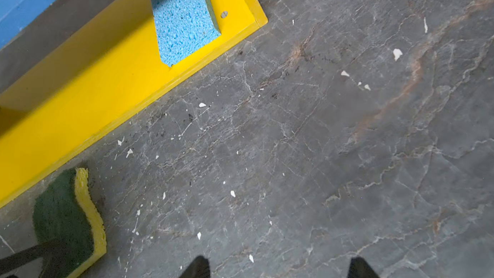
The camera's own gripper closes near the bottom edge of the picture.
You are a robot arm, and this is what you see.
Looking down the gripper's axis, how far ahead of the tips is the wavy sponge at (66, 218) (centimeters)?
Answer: roughly 13.4cm
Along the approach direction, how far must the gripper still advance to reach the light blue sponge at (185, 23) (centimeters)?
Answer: roughly 24.3cm
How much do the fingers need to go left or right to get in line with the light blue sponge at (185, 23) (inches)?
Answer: 4.6in left
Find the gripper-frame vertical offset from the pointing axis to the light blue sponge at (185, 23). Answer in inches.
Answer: 2.6in up
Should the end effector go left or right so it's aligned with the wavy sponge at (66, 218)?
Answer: left
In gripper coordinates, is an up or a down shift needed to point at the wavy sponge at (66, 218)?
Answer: down
